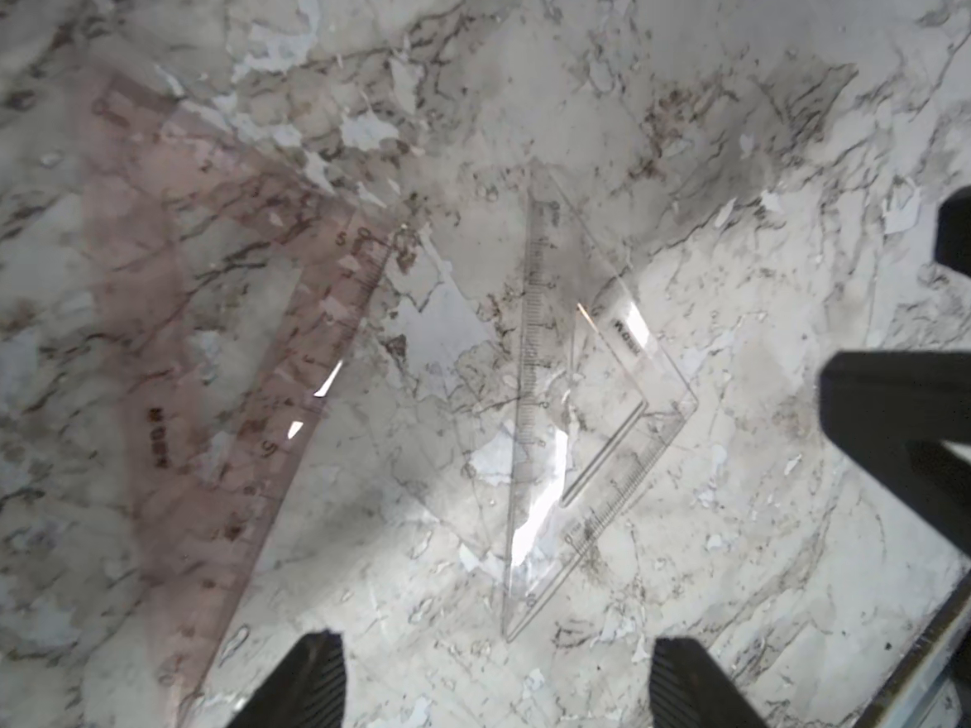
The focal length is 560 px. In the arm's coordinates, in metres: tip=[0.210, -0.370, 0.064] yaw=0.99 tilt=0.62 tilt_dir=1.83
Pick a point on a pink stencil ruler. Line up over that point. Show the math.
Pink stencil ruler: at (160, 162)
Where the gripper would land: (407, 554)
Offset right in the image ≈ -0.053 m
Offset up in the image ≈ 0.086 m
Image right, in the arm's axes = (cos(yaw), sin(yaw)) = (cos(0.99), sin(0.99)) = (0.549, 0.836)
Image up, in the arm's axes = (-sin(yaw), cos(yaw)) = (-0.836, 0.549)
Move = offset right · image right + offset up · image up = -0.053 · (0.549, 0.836) + 0.086 · (-0.836, 0.549) = (-0.101, 0.003) m
New position = tip + move = (0.210, -0.370) + (-0.101, 0.003) = (0.109, -0.367) m
Length of the move = √((-0.101)² + 0.003²) = 0.101 m
Lined up to begin with (within 0.02 m)? 0.101 ≥ 0.02, so no
